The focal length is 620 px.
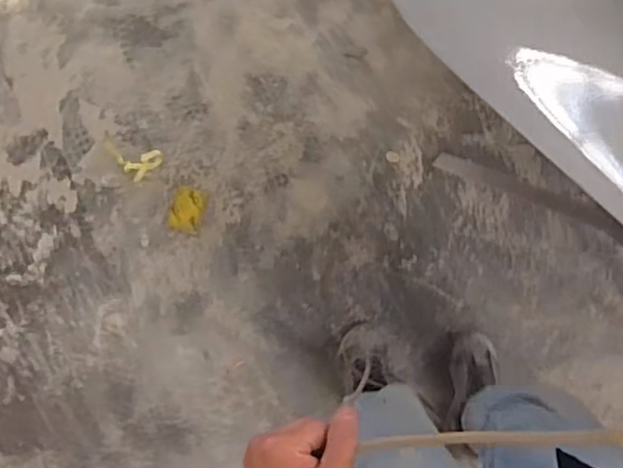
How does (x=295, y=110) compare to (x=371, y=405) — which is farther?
(x=295, y=110)

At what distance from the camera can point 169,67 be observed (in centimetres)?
140.5

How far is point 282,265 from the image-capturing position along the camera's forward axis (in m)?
1.417

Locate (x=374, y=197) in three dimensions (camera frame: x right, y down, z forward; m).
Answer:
(0.144, -0.084, 1.433)

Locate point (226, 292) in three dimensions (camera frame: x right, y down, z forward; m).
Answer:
(-0.192, 0.133, 1.403)

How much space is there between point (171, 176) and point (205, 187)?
0.265ft

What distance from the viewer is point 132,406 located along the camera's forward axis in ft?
4.589

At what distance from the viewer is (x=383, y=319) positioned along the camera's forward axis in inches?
55.94

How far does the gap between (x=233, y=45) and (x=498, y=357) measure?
3.042 ft

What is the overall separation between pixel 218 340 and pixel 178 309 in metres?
0.112

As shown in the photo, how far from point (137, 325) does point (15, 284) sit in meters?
0.286

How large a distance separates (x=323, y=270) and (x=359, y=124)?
1.128 feet

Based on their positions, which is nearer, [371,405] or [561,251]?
[371,405]

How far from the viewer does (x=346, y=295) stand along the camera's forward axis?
55.92 inches

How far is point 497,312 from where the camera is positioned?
1434mm

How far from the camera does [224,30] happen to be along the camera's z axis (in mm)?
1401

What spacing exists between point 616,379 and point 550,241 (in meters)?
0.359

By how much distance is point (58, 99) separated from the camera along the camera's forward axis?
55.37 inches

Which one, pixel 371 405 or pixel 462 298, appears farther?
pixel 462 298

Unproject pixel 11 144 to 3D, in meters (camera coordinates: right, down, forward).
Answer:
(-0.675, -0.202, 1.401)

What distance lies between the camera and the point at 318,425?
498mm
